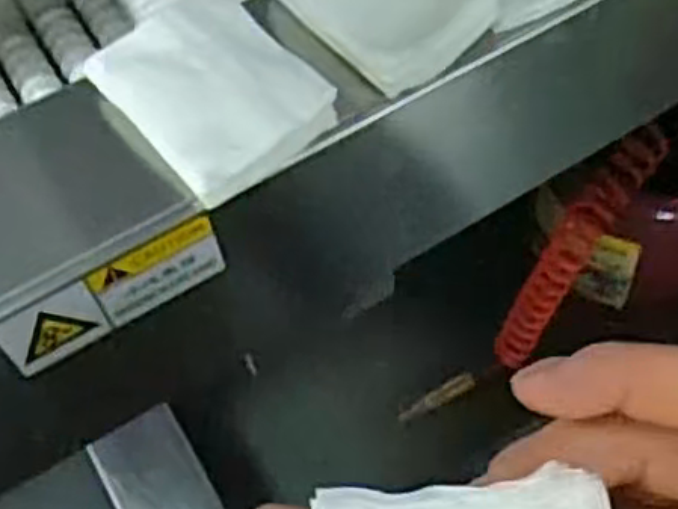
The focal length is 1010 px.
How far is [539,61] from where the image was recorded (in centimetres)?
108.4

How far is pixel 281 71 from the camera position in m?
0.46

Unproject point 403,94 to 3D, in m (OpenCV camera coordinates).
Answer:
(0.030, -0.075, 0.471)

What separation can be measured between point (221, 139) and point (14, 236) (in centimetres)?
18.0

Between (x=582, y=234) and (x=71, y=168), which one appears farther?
(x=582, y=234)

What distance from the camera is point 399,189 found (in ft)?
3.38

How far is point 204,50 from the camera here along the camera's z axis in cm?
46.5

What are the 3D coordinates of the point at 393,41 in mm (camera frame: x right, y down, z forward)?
(25, -99, 467)

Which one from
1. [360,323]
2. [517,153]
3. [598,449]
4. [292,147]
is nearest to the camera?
[598,449]

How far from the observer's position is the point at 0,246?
0.56 meters

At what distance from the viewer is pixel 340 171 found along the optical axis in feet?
3.16

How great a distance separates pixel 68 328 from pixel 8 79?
190 mm

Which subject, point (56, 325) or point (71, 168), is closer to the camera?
point (56, 325)

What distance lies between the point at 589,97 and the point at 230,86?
2.343 ft

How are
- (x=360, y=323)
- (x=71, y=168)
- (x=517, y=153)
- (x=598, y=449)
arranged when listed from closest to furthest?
1. (x=598, y=449)
2. (x=71, y=168)
3. (x=360, y=323)
4. (x=517, y=153)

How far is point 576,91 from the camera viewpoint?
1084 millimetres

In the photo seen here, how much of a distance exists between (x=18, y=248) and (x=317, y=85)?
0.22 meters

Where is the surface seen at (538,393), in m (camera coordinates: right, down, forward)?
(0.049, 0.034, 0.249)

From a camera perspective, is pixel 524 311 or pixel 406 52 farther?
pixel 524 311

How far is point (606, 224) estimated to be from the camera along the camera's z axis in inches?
45.02

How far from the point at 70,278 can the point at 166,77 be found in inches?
3.94

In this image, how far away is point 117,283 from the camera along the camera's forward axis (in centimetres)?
45.4
